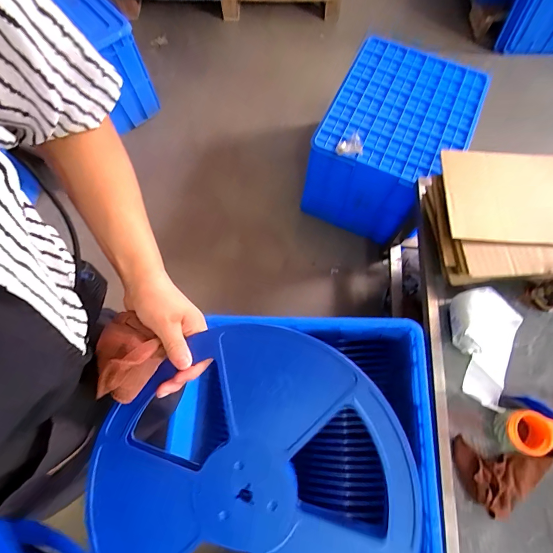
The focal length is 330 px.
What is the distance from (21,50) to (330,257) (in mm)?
1465

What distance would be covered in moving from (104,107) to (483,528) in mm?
987

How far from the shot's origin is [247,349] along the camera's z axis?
0.345 m

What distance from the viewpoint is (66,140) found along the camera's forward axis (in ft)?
1.040

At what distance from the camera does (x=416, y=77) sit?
3.547 feet

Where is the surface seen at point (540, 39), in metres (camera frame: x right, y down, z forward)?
(1.175, -1.054, 1.451)

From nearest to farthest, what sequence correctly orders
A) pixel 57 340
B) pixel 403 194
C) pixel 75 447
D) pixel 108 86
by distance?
pixel 57 340 < pixel 108 86 < pixel 75 447 < pixel 403 194

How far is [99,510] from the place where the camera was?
0.331 metres

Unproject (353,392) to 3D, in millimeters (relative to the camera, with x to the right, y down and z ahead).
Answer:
(77, 116, 326)

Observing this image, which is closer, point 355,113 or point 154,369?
point 154,369

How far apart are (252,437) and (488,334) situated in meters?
0.667

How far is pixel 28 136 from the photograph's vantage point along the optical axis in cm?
28.6

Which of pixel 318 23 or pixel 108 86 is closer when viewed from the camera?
pixel 108 86

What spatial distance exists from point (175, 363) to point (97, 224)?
0.172 meters

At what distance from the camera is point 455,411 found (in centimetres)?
73.7

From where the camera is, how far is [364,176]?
3.450 feet

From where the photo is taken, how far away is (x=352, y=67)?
3.425ft

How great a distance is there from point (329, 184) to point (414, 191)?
323 mm

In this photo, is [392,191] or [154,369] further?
[392,191]

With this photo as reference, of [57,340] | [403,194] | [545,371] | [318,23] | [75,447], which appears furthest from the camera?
[318,23]

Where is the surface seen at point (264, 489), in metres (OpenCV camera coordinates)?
(-0.012, 0.206, 0.315)

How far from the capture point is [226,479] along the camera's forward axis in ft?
1.048

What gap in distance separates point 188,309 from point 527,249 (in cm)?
76.6
